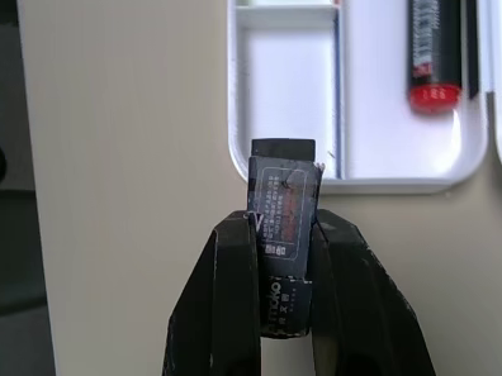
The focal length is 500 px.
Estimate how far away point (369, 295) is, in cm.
8.7
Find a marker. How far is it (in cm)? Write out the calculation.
Position in the image: (435, 44)
Edges: (410, 5), (459, 5)
Size in pixels = 459 - 410 = 49 px
True size ≈ 1.6 cm
Distance from the camera = focal length * true size / size in pixels = 500 * 1.6 / 49 = 16.3 cm
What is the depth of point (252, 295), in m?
0.09
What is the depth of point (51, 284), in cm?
18.1
